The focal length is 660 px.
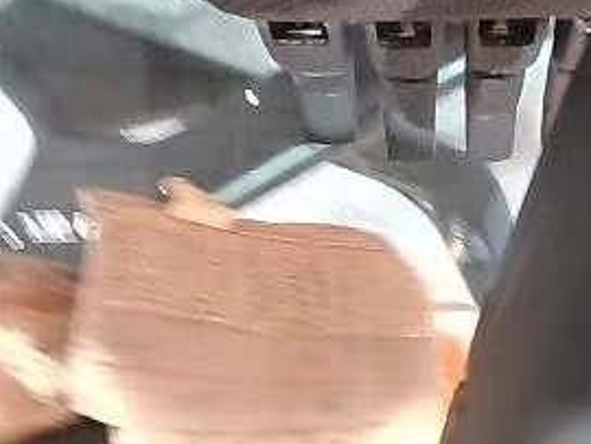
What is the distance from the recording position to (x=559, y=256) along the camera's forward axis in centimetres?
6.9

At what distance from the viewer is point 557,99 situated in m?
0.13

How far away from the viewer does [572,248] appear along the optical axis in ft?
0.22

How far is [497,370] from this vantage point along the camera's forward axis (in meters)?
0.08

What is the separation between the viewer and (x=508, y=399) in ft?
0.27

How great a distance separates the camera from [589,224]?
63 mm

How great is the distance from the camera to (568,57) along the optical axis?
0.392 feet
